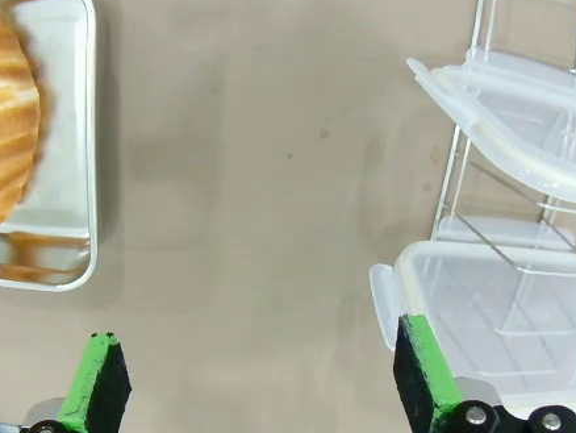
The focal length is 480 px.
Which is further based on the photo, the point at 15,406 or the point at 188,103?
the point at 15,406

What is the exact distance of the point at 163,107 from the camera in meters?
0.285

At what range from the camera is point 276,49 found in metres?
0.277

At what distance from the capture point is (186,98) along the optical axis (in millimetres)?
284

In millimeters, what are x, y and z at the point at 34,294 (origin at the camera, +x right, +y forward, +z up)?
(-194, 328, -59)

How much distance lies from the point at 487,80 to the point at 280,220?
0.555 feet

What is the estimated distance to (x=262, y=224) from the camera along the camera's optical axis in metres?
0.321

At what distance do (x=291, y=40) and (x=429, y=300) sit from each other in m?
0.177

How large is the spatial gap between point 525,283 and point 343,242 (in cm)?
14.1

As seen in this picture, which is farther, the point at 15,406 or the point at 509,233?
the point at 15,406

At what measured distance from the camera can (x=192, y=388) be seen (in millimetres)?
376

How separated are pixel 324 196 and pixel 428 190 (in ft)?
0.241

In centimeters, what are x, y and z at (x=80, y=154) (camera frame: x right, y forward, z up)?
(-13.5, 29.0, 4.1)

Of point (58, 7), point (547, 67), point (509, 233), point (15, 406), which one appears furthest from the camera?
point (15, 406)

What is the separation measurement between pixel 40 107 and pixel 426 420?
0.285 metres

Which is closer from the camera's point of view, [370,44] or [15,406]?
[370,44]

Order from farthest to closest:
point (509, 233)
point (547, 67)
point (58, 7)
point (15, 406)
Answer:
1. point (15, 406)
2. point (509, 233)
3. point (547, 67)
4. point (58, 7)

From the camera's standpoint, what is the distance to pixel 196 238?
0.321 meters

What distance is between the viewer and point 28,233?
306 millimetres

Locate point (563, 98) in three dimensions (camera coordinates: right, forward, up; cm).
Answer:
(19.9, 29.9, 8.6)

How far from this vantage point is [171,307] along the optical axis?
1.122ft

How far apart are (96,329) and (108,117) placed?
16.7 cm

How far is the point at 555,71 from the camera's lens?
29.2 centimetres
